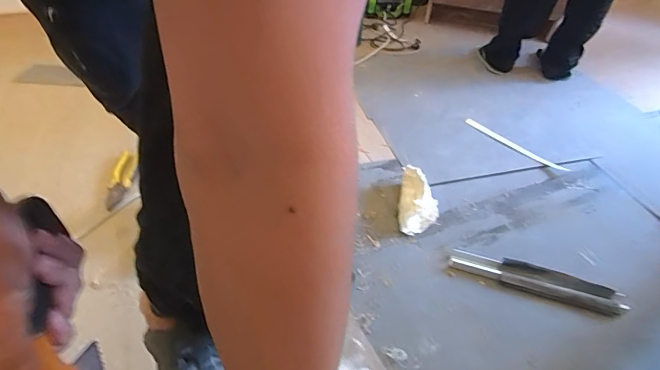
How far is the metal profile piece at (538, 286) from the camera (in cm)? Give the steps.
Opposite edges: (451, 255), (630, 307)
Physical size ≈ 39.9 cm
Size in pixels = √((630 - 451)² + (307 - 255)²) = 186 px
Focal length ≈ 380 px
Depth = focal length · physical size / size in pixels = 380 · 39.9 / 186 = 81.5 cm
